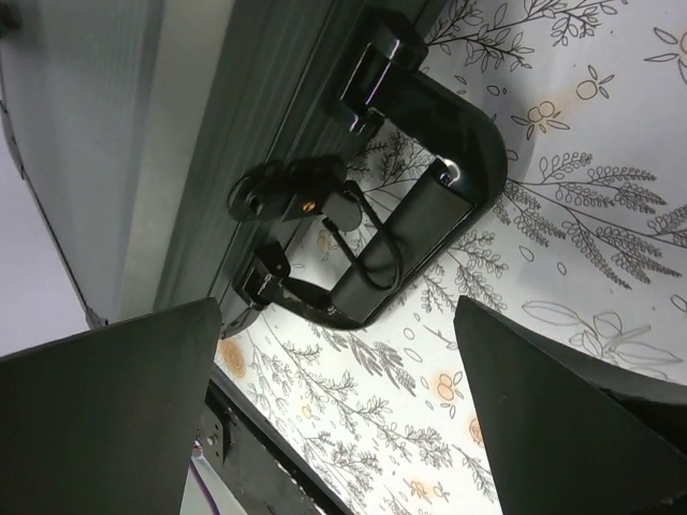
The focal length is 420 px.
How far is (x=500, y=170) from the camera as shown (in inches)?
5.55

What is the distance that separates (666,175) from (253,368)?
29.7cm

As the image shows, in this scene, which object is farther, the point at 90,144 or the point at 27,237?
the point at 27,237

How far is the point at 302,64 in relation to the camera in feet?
0.419

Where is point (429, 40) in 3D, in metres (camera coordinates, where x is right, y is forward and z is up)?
(0.034, 0.162, 0.085)

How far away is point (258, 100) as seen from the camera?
129 millimetres

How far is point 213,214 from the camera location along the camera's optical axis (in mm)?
164

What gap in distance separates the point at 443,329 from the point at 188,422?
11.8 centimetres

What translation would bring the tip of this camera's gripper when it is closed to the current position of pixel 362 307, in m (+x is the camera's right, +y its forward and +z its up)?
(0.012, 0.049, -0.005)

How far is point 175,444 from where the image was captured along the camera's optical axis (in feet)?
0.361

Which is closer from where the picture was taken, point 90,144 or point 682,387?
point 682,387

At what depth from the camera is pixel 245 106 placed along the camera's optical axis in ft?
0.421

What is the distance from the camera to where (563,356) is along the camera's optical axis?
0.297 feet

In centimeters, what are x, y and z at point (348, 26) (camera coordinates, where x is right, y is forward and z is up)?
(0.2, 12.5, 7.0)

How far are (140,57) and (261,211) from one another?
0.217 ft

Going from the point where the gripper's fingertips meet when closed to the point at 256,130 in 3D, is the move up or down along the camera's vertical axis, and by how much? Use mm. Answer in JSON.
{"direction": "up", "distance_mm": 60}

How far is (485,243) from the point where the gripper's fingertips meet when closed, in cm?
6.7

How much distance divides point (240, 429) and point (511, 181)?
1.094 feet

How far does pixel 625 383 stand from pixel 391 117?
0.328ft

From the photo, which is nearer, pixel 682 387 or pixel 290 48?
pixel 682 387

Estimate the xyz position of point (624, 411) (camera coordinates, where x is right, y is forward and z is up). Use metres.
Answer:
(0.042, 0.062, -0.023)

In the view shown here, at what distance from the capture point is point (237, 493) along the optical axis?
0.423 meters

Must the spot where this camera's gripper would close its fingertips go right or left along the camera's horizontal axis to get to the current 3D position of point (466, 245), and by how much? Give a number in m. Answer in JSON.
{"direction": "right", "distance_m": 0.054}

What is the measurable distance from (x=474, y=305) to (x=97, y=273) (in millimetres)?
185

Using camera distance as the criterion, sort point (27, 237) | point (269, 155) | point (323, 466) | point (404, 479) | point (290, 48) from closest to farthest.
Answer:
1. point (290, 48)
2. point (269, 155)
3. point (404, 479)
4. point (323, 466)
5. point (27, 237)

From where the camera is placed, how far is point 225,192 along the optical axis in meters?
0.157

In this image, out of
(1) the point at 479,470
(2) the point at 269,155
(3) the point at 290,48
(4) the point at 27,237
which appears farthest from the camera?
(4) the point at 27,237
